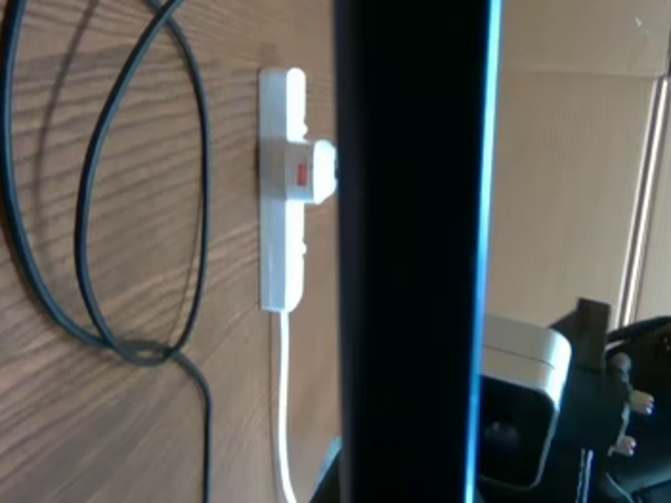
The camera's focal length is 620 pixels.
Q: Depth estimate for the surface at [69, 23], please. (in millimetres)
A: Around 265 millimetres.
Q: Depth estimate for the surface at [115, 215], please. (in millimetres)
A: Around 310 millimetres.
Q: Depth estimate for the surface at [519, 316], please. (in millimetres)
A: Around 929 millimetres.
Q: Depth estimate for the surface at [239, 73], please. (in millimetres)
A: Around 460 millimetres.
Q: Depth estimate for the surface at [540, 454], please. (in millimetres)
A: Around 159 millimetres.
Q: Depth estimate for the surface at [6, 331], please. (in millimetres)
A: Around 241 millimetres.
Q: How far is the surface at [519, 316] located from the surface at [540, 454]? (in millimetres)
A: Around 805 millimetres.
